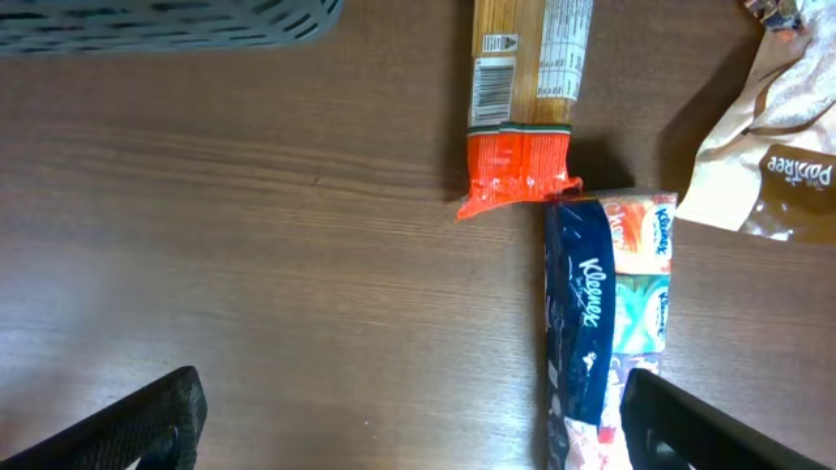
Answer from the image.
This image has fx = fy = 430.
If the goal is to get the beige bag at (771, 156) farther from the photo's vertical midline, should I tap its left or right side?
left
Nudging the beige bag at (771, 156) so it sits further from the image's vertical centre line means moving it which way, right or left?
right
